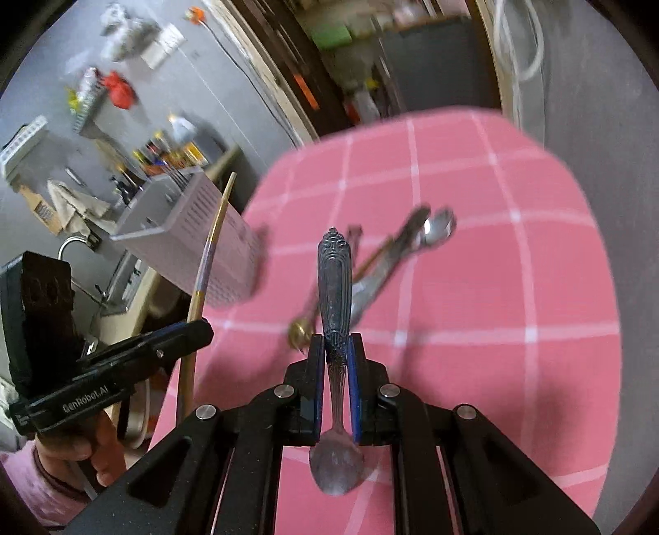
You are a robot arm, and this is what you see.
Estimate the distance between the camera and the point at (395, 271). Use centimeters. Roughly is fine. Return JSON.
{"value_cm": 21}

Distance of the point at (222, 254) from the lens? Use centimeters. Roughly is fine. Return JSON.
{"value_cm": 25}

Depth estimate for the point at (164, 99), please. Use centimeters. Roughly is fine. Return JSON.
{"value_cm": 58}

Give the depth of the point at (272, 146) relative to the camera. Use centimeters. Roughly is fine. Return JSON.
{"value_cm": 77}

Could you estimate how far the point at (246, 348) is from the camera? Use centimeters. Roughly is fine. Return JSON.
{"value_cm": 23}

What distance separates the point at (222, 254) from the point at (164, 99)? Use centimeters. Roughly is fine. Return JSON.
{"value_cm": 83}

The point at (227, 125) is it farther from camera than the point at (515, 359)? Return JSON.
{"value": true}

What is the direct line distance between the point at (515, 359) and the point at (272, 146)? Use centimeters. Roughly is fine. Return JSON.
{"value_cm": 88}

